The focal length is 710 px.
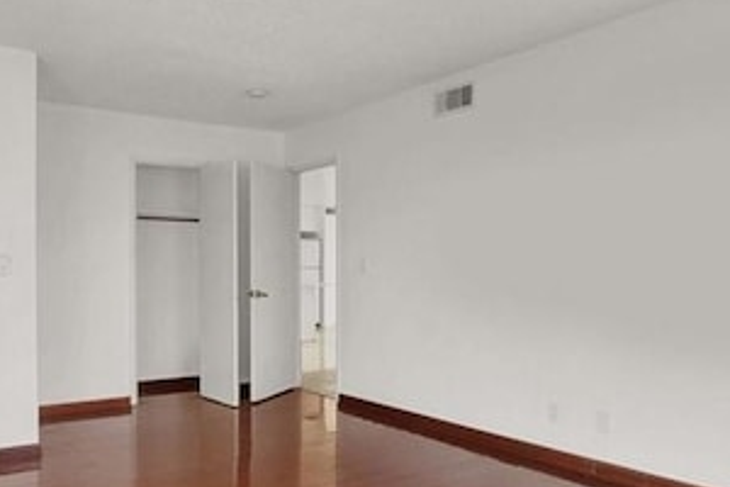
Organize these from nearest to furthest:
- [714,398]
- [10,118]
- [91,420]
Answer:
[714,398] → [10,118] → [91,420]

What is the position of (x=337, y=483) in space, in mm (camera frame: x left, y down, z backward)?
(160, 1319, -3910)

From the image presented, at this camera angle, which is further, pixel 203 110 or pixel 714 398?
pixel 203 110

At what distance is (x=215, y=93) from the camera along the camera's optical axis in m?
5.34

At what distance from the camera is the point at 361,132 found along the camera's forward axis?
583 centimetres

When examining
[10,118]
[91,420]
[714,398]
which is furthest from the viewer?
[91,420]

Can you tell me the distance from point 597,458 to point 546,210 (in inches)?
57.1

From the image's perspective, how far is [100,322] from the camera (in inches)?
224

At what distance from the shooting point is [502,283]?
458 cm

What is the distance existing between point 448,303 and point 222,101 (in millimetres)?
2396

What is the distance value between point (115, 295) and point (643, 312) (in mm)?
4047

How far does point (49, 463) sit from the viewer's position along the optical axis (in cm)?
424

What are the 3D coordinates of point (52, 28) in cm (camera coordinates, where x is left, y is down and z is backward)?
(176, -121, -388)

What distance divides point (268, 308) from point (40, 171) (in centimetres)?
218

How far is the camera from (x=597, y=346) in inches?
158

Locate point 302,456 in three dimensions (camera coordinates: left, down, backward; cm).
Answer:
(40, 134, -445)

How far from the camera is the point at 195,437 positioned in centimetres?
490

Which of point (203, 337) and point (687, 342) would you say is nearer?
point (687, 342)

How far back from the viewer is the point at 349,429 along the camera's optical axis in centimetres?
519

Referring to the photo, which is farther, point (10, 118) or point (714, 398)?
point (10, 118)

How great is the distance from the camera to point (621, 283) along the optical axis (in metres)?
3.89

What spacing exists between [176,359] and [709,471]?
4.70 metres

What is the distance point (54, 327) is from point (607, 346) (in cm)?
407
